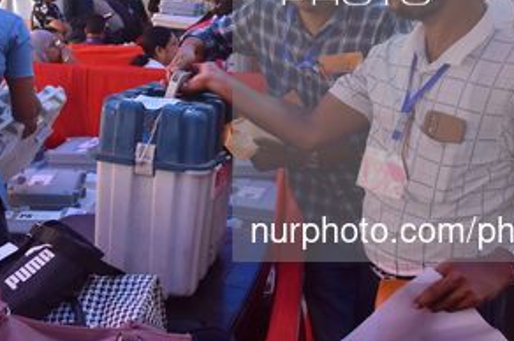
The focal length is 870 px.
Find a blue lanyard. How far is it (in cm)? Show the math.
Position in the image: (416, 95)
Opposite edges: (393, 141), (446, 64)
Apparent size = sqrt((446 - 393)^2 + (141 - 64)^2) = 93 px
Real size: about 16.9 cm
Depth = focal length * real size / apparent size = 870 * 16.9 / 93 = 158.1 cm
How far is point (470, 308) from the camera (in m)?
1.457
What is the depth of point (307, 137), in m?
1.755
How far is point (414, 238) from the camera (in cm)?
159.2
